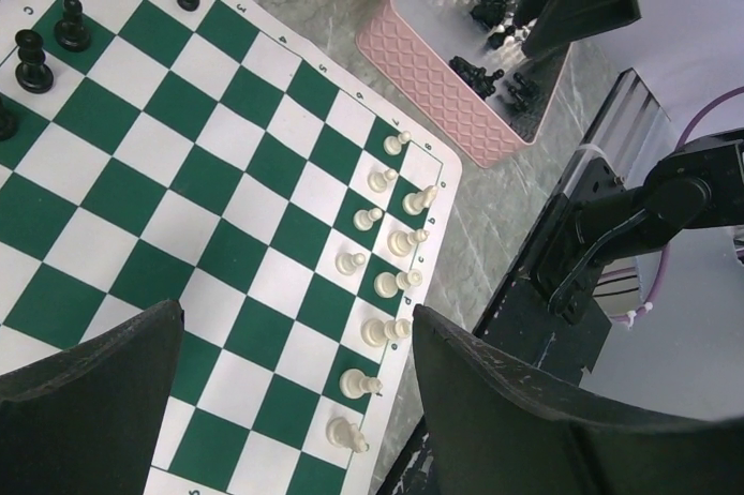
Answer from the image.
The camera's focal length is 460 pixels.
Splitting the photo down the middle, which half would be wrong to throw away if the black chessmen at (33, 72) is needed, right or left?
left
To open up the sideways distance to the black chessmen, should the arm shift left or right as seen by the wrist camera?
right
